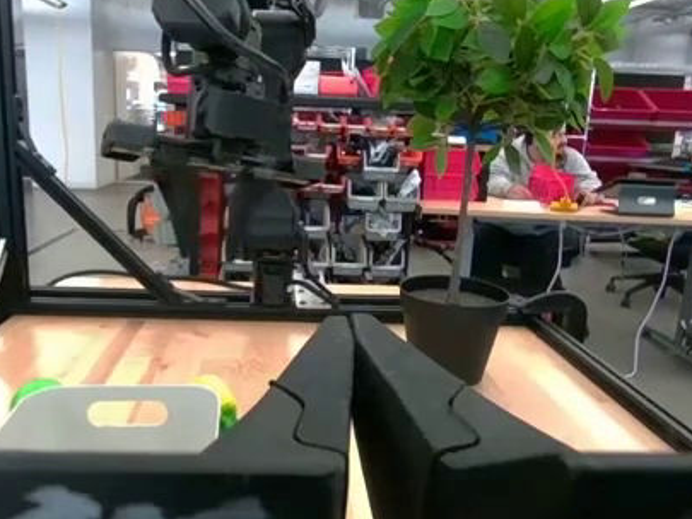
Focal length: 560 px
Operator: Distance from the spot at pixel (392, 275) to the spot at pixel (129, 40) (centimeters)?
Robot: 377.0 centimeters
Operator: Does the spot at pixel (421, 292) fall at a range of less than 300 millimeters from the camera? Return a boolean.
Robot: false
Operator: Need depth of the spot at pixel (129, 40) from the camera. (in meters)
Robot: 4.758 meters
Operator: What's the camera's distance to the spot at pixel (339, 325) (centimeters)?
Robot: 9.9 centimeters
